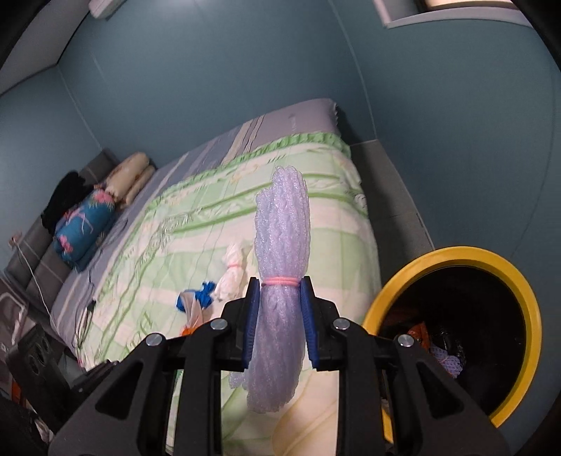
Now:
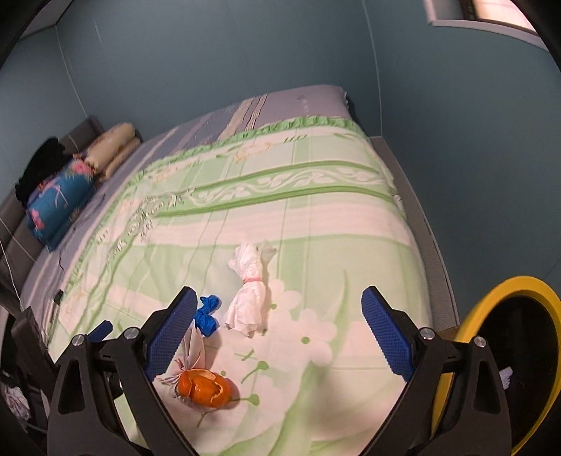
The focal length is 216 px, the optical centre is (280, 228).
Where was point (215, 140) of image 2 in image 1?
[219, 164]
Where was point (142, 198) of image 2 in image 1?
[161, 219]
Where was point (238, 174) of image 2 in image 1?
[232, 193]
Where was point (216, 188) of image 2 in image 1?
[217, 206]
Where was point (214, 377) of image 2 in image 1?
hidden
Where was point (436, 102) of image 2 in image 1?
[407, 101]
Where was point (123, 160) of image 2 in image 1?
[140, 187]
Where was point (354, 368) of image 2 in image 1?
hidden
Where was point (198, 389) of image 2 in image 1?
hidden
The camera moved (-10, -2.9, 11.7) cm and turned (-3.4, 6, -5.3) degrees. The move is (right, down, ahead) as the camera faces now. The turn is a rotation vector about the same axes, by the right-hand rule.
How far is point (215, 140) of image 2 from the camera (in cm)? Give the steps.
Same point in image 1: (219, 164)
Lens distortion: too large to triangulate
Depth ≈ 90.3 cm
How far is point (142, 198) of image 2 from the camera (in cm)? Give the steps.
Same point in image 1: (161, 219)
Lens distortion: too large to triangulate
Depth ≈ 63.2 cm
